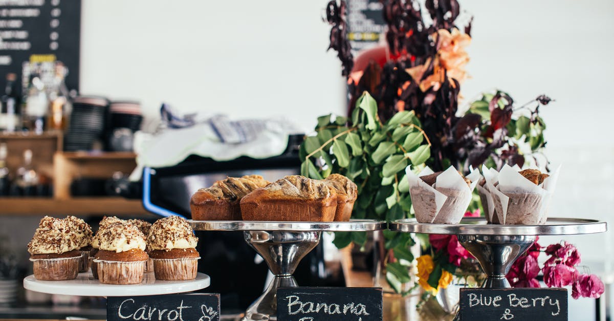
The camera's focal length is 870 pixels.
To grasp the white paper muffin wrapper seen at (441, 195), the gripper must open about 0.09 m.
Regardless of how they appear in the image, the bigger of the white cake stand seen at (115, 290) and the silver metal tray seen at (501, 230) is the silver metal tray.
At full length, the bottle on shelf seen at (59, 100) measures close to 0.27 m.
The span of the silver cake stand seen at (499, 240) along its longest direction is 0.31 m.
